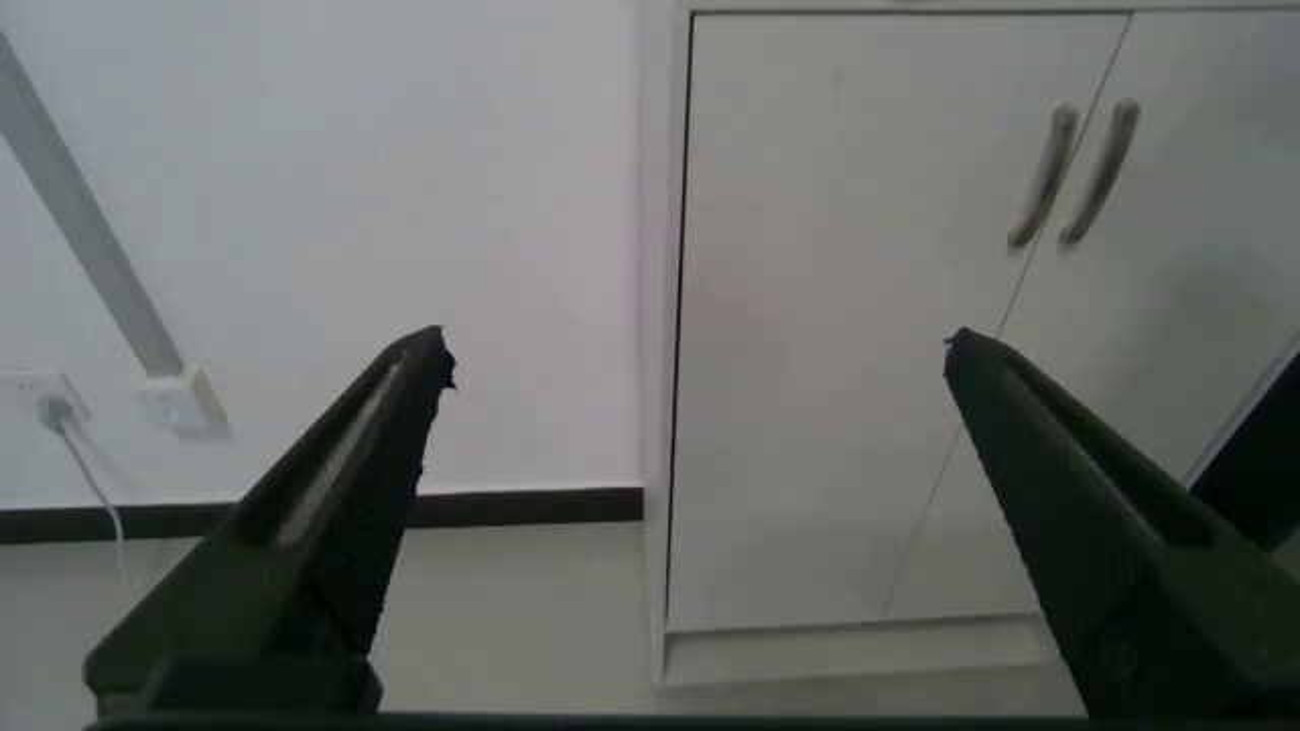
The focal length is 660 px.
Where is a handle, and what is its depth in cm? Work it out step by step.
Location: (1126, 114)
Edges: (1073, 242), (1133, 100)
Apparent size = √((1133 − 1073)² + (242 − 100)²) = 154 px
True size ≈ 8.5 cm
Depth = focal length × true size ÷ apparent size = 660 × 8.5 ÷ 154 = 36.4 cm
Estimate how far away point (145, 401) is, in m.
0.71
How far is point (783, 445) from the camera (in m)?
0.51
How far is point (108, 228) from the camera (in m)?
0.62
